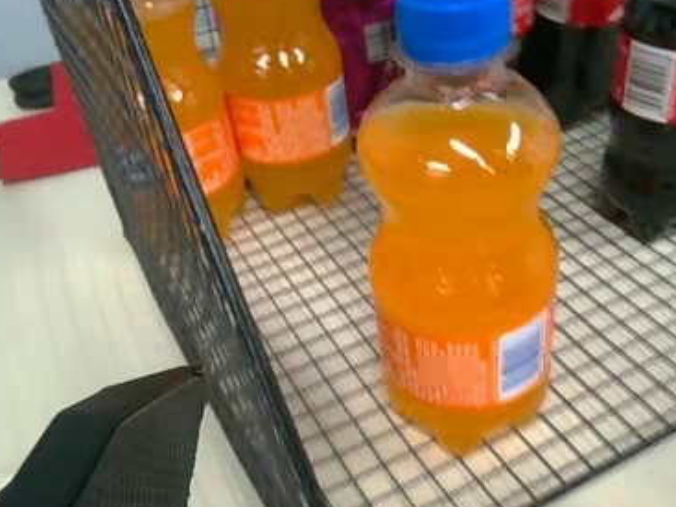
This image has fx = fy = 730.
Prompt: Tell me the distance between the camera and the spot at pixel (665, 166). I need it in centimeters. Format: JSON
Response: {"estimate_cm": 32.2}

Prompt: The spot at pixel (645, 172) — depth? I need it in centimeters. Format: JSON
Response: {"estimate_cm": 32.8}

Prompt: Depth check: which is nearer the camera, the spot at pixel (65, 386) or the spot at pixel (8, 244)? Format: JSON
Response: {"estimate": "spot at pixel (65, 386)"}

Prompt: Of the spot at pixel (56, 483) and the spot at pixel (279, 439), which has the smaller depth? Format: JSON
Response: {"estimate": "spot at pixel (56, 483)"}

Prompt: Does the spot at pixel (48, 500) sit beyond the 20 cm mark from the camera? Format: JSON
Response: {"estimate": false}

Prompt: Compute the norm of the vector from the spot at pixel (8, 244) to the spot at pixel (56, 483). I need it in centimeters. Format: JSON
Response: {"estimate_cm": 37.6}

